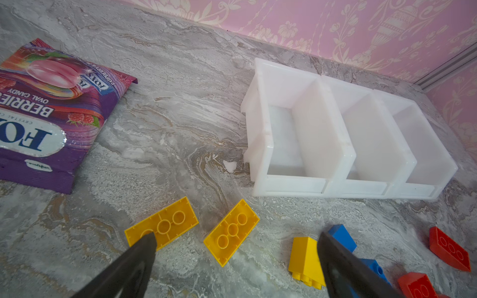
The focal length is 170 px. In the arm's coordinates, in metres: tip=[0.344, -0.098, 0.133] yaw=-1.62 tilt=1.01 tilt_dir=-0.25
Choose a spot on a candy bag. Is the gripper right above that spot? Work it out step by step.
Candy bag: pixel (46, 116)
Where the gripper would land: (206, 245)
Offset right in the image ~ -0.181 m
Offset up in the image ~ 0.113 m
Image right, in the arm's axes = (cos(yaw), sin(yaw)) = (cos(-1.62), sin(-1.62)) = (-0.049, -0.999)
Image up, in the arm's axes = (-sin(yaw), cos(yaw)) = (0.999, -0.049)
Move = offset right * image right + offset up * image up = -0.181 * (-0.049, -0.999) + 0.113 * (0.999, -0.049) = (0.122, 0.175) m
Goal = tip + move = (0.344, -0.098) + (0.122, 0.175) = (0.466, 0.077) m
Distance to move = sqrt(0.122**2 + 0.175**2) = 0.213 m
Lined up (within 0.02 m)? 0.213 >= 0.02, so no
